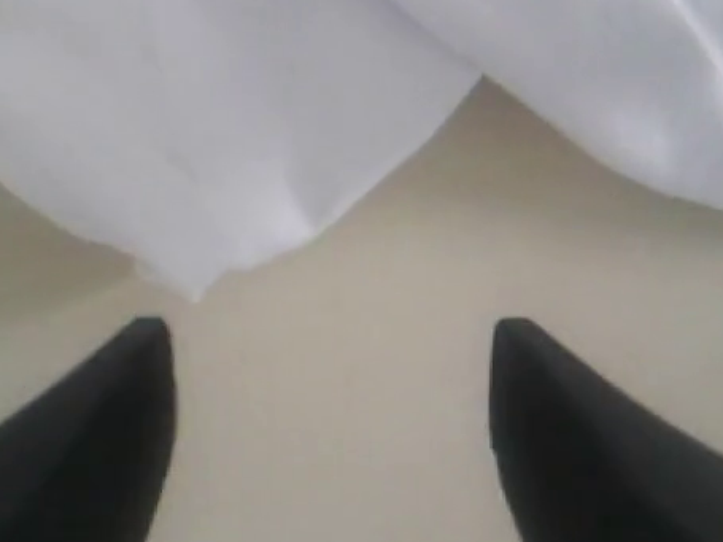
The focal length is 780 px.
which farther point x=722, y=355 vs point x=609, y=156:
point x=722, y=355
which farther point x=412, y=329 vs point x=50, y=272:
point x=412, y=329
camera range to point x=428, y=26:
184 millimeters
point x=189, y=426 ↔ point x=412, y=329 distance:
63 millimeters
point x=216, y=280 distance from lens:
178 millimeters
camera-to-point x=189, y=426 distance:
182 millimeters
